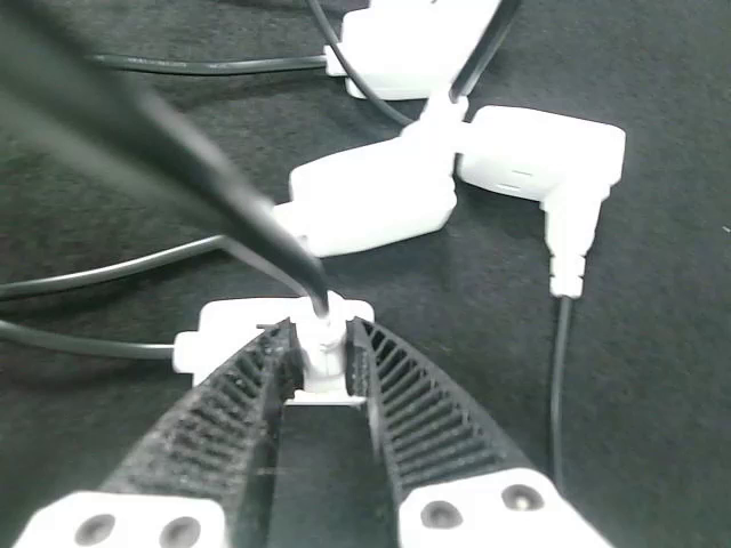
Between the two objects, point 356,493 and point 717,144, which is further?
point 717,144

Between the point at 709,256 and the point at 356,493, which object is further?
the point at 709,256

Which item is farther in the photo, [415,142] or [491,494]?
[415,142]

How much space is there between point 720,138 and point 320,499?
20.9 cm

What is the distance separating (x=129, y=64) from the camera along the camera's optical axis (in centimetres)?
18.6

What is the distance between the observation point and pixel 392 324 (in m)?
0.169

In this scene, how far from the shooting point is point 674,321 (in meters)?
0.183

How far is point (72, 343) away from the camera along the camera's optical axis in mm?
152

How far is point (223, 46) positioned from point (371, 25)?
2.22 inches

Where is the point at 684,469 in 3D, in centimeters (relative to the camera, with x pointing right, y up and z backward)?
(10.4, -6.5, -16.6)

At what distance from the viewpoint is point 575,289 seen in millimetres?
174

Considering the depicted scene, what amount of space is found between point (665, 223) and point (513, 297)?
2.77 inches

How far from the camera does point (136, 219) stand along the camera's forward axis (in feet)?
0.555

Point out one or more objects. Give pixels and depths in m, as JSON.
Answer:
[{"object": "long white connector", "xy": [366, 206], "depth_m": 0.159}, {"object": "flat white block", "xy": [230, 325], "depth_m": 0.147}, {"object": "small white plug", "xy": [322, 357], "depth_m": 0.127}, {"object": "angled white connector", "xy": [543, 154], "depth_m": 0.171}]

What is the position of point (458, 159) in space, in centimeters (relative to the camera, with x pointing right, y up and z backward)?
(3.6, 3.8, -18.6)

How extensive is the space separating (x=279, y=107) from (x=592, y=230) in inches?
4.64

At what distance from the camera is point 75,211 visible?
0.167 m

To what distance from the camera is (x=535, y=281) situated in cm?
18.1
